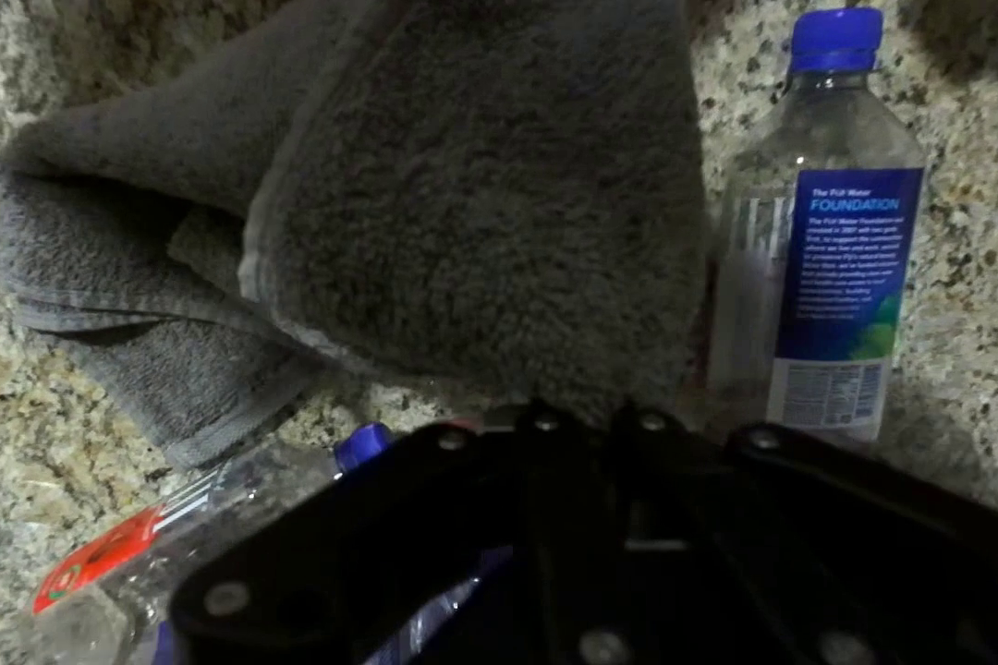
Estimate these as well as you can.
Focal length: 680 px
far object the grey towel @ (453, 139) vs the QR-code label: the QR-code label
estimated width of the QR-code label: 2.9cm
